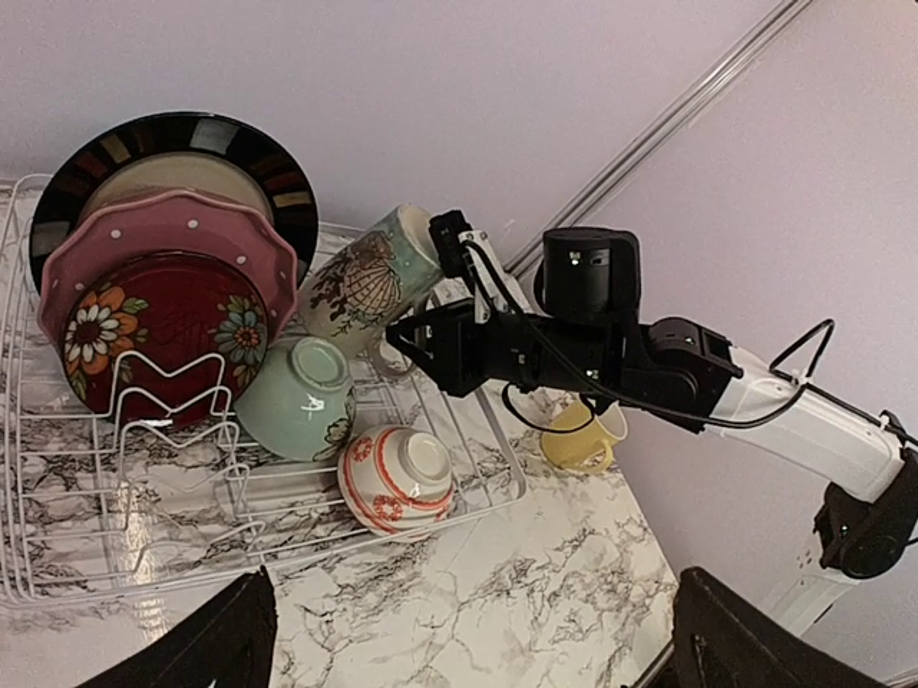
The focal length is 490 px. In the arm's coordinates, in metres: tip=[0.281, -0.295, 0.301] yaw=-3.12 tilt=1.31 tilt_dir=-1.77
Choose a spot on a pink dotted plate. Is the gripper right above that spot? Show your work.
Pink dotted plate: pixel (190, 221)
Going straight down, the gripper lands at: (206, 671)
Error right in the image: about -0.124 m
Error up in the image: about 0.215 m
Image right, in the arm's axes = (cos(yaw), sin(yaw)) = (cos(-3.12), sin(-3.12)) = (-1.000, -0.022)
Image up, in the arm's axes = (-sin(yaw), cos(yaw)) = (0.022, -1.000)
Move = error right * image right + error up * image up = -0.124 * (-1.000, -0.022) + 0.215 * (0.022, -1.000) = (0.129, -0.212) m
New position = tip + move = (0.281, -0.295) + (0.129, -0.212) = (0.410, -0.507) m
Length of the move = sqrt(0.129^2 + (-0.212)^2) = 0.248 m
Lined up (within 0.02 m)? 0.248 >= 0.02, so no
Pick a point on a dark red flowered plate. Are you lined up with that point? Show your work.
Dark red flowered plate: pixel (169, 307)
Going straight down, the gripper lands at: (206, 671)
Error right in the image: about -0.115 m
Error up in the image: about 0.202 m
Image right, in the arm's axes = (cos(yaw), sin(yaw)) = (cos(-3.12), sin(-3.12)) = (-1.000, -0.022)
Image up, in the arm's axes = (-sin(yaw), cos(yaw)) = (0.022, -1.000)
Move = error right * image right + error up * image up = -0.115 * (-1.000, -0.022) + 0.202 * (0.022, -1.000) = (0.119, -0.199) m
New position = tip + move = (0.281, -0.295) + (0.119, -0.199) = (0.400, -0.494) m
Length of the move = sqrt(0.119^2 + (-0.199)^2) = 0.232 m
Lined up (within 0.02 m)? 0.232 >= 0.02, so no
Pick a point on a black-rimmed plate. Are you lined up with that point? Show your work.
Black-rimmed plate: pixel (218, 136)
Going straight down, the gripper lands at: (206, 671)
Error right in the image: about -0.139 m (measured parallel to the ground, though from here the point appears right of the landing spot)
Error up in the image: about 0.254 m
Image right, in the arm's axes = (cos(yaw), sin(yaw)) = (cos(-3.12), sin(-3.12)) = (-1.000, -0.022)
Image up, in the arm's axes = (-sin(yaw), cos(yaw)) = (0.022, -1.000)
Move = error right * image right + error up * image up = -0.139 * (-1.000, -0.022) + 0.254 * (0.022, -1.000) = (0.145, -0.251) m
New position = tip + move = (0.281, -0.295) + (0.145, -0.251) = (0.426, -0.546) m
Length of the move = sqrt(0.145^2 + (-0.251)^2) = 0.290 m
Lined up (within 0.02 m)? 0.290 >= 0.02, so no
